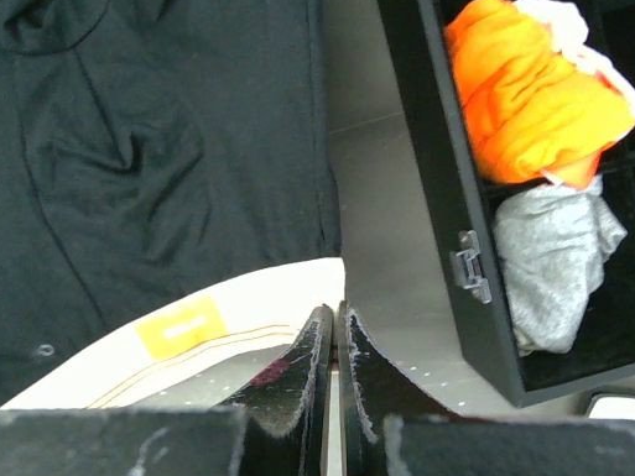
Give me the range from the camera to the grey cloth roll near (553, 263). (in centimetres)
23.2
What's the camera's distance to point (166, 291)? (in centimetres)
26.4
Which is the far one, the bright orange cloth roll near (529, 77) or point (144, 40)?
point (144, 40)
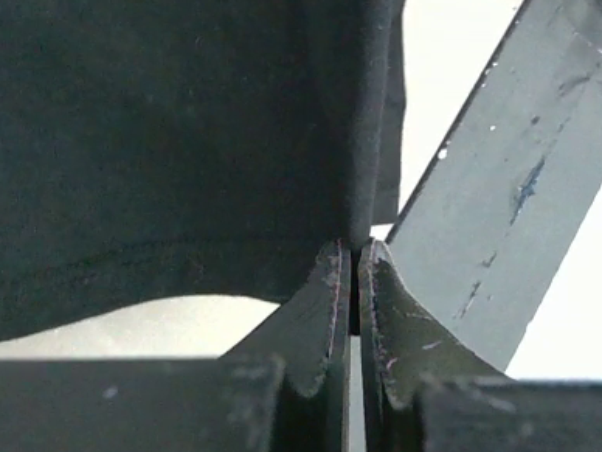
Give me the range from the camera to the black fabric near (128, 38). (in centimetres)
20.1
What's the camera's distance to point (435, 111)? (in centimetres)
27.3
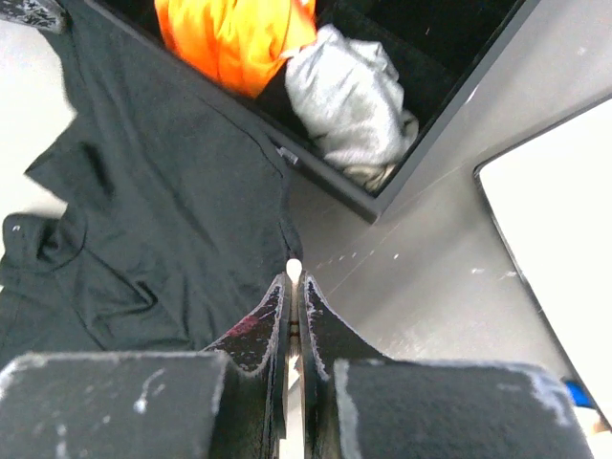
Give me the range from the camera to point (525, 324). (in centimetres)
23.7
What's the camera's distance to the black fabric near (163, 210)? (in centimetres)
24.3
